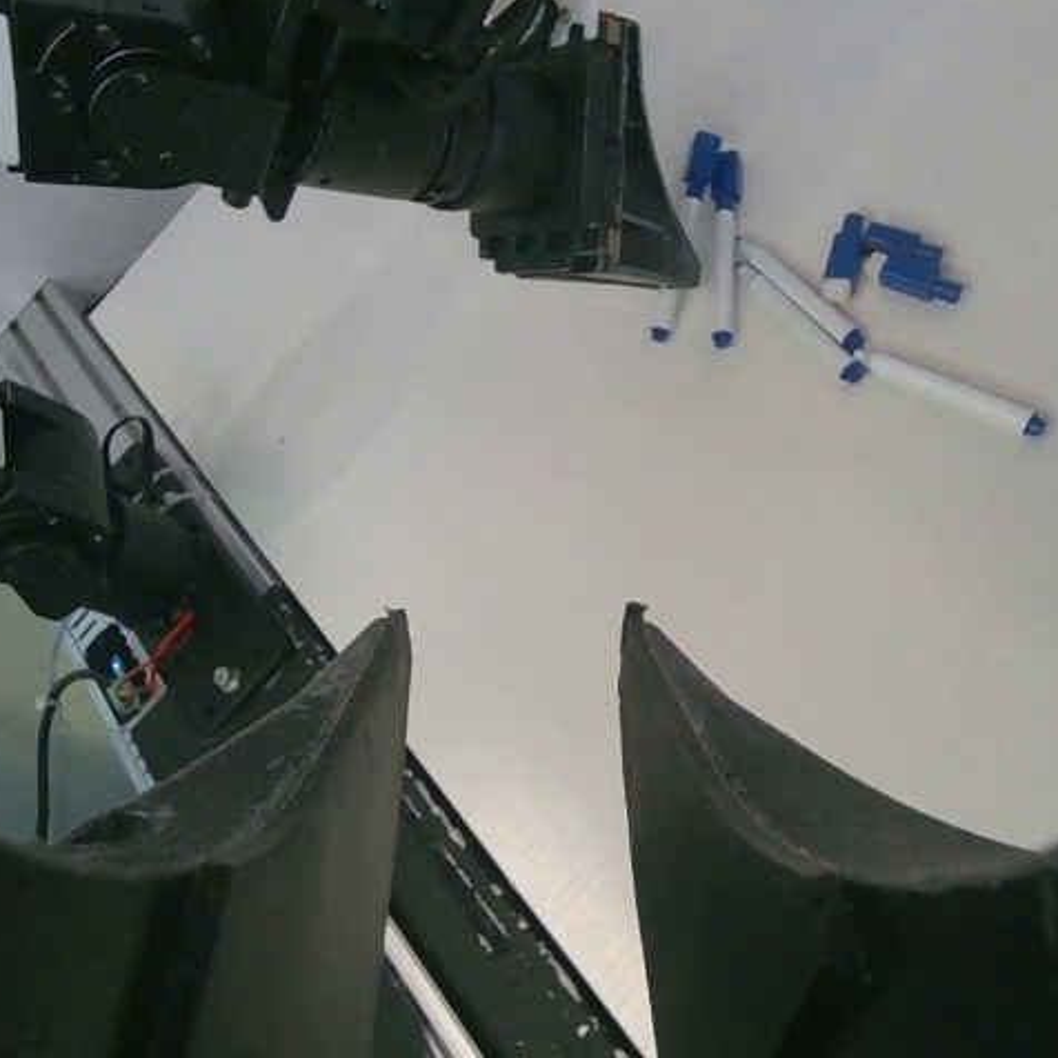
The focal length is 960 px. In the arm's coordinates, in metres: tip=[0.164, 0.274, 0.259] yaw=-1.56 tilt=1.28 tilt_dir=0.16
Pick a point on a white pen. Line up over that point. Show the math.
White pen: at (701, 163)
Spot straight below the gripper: (821, 779)
Gap right in the image ≈ -0.027 m
Gap up in the image ≈ 0.296 m
Image right, in the arm's axes = (cos(yaw), sin(yaw)) = (cos(-1.56), sin(-1.56)) = (0.011, -1.000)
Image up, in the arm's axes = (-sin(yaw), cos(yaw)) = (1.000, 0.011)
Move = gap right * image right + gap up * image up = -0.027 * (0.011, -1.000) + 0.296 * (1.000, 0.011) = (0.296, 0.030) m
New position = tip + move = (0.164, 0.274) + (0.296, 0.030) = (0.460, 0.304) m
Distance to move = sqrt(0.296^2 + 0.030^2) = 0.298 m
Lined up before moving (within 0.02 m)? 0.298 >= 0.02, so no
